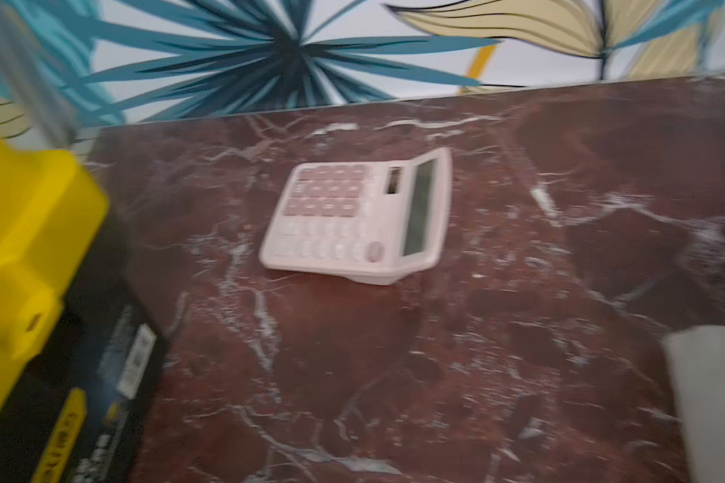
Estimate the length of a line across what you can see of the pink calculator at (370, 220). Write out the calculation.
Real span ≈ 14.9 cm
Opposite edges: (266, 232), (448, 212)
Span in pixels = sqrt((448 - 266)^2 + (232 - 212)^2) = 183 px
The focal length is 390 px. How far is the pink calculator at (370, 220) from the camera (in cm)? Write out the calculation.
Depth = focal length * real span / span in pixels = 390 * 14.9 / 183 = 31.8 cm
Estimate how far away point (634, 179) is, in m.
0.349
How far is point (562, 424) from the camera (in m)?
0.244
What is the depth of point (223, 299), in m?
0.319
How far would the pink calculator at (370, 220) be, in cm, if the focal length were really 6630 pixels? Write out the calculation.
Depth = focal length * real span / span in pixels = 6630 * 14.9 / 183 = 539.8 cm
